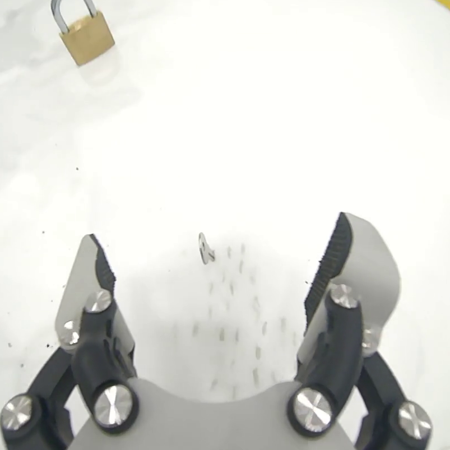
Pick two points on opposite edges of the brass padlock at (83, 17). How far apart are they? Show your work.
Actual size: about 4.0 cm
Opposite edges: (60, 32), (97, 10)
Apparent size = sqrt((97 - 60)^2 + (32 - 10)^2) = 43 px
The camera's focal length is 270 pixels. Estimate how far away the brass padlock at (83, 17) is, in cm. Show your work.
Distance from the camera = focal length * actual size / apparent size = 270 * 4.0 / 43 = 25.1 cm
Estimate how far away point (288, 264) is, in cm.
17.6
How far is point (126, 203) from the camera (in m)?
0.203
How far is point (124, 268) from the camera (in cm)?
18.6
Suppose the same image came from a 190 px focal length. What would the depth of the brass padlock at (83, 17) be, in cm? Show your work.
Distance from the camera = focal length * actual size / apparent size = 190 * 4.0 / 43 = 17.7 cm
